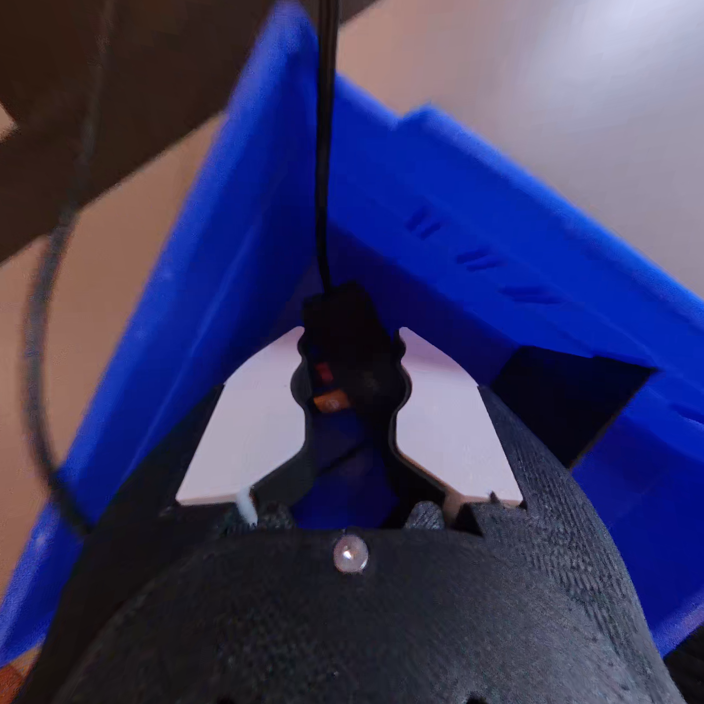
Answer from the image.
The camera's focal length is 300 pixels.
(1) So how far is pixel (204, 128) from the blue bin at (236, 267) (m)?
Solution: 0.110 metres
(2) Need depth of the blue bin at (236, 267) from the camera. Use m.
Solution: 0.097 metres
(3) How far away does the black USB plug at (341, 312) sit from the point where this was shot (m)?
Solution: 0.134 metres
(4) Of the two, pixel (408, 359) and pixel (561, 382), which is closest to the camera?
Solution: pixel (408, 359)
(5) When you look at this photo, can you tell me which of the two, pixel (204, 128) or pixel (429, 180), is positioned farther away from the camera that took it?
Solution: pixel (204, 128)
